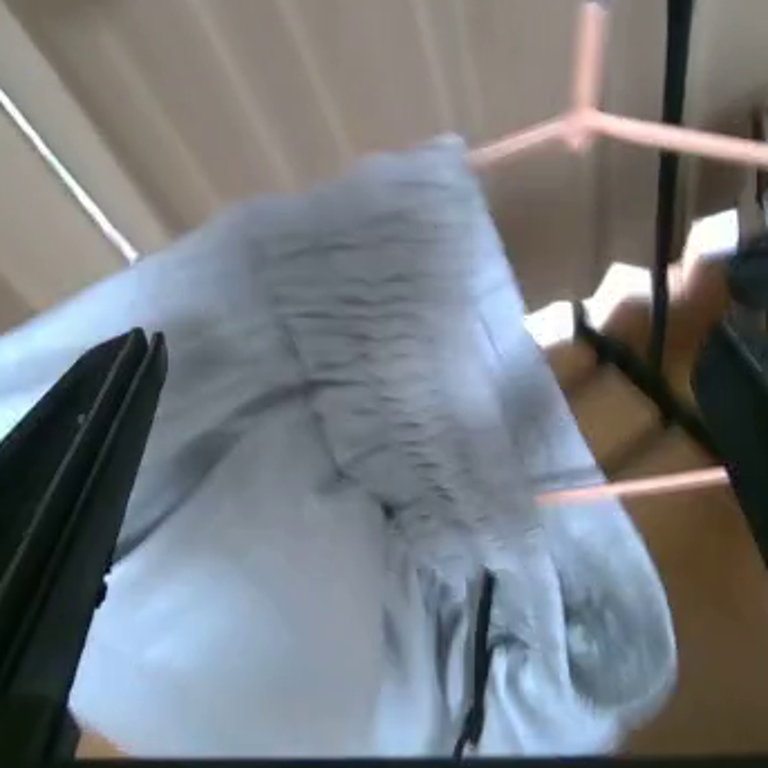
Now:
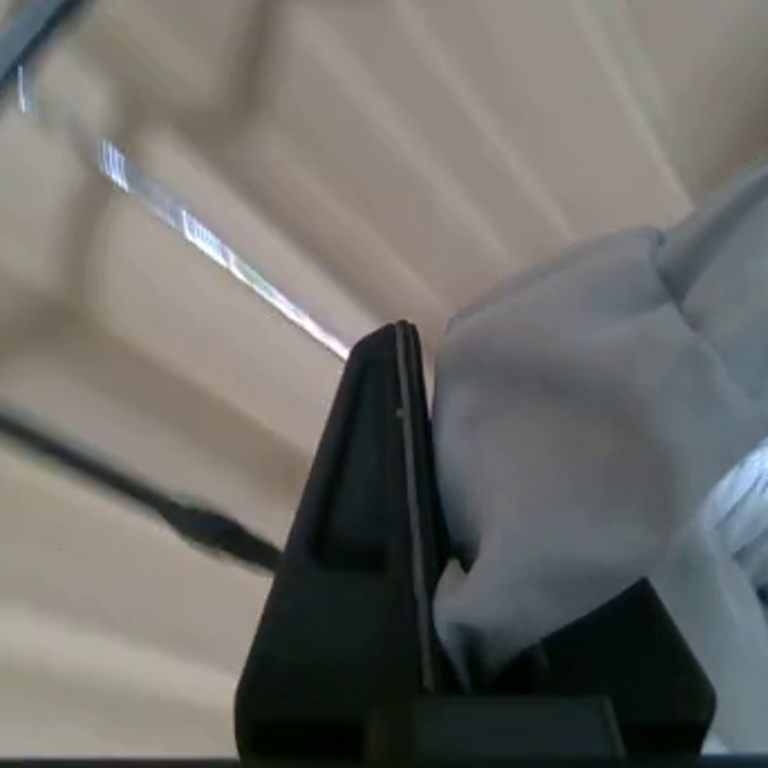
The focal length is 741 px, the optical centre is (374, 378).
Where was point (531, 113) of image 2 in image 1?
[368, 88]
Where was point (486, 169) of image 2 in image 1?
[316, 125]
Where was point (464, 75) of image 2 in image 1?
[316, 32]
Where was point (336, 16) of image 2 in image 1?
out of view
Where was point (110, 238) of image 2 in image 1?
out of view
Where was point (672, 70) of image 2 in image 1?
[498, 92]
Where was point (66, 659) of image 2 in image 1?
out of view
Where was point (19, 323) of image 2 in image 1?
out of view
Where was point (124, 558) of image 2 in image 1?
out of view
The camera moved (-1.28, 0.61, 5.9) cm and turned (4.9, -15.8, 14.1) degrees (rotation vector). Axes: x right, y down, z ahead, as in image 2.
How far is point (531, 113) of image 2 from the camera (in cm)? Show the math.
Same point in image 1: (368, 88)
Lens distortion: small
Without the rotation = (368, 88) rotated by (-4.9, 15.8, -14.1) degrees = (508, 138)
Disparity in y = 138 - 113 = 25 px
Pixels from centre = 138 - 378 = -240 px
Depth = (focal length · move down - pixels from centre · move ahead) / disparity = (741 · 0.61 - (-240) · 5.9) / 25 = (452.01 - (-1416)) / 25 = 1868.01 / 25 = 74.7 cm
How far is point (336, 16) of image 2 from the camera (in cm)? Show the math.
Same point in image 1: out of view, so can't triangulate
Depth by eye ≈ 60.8 cm
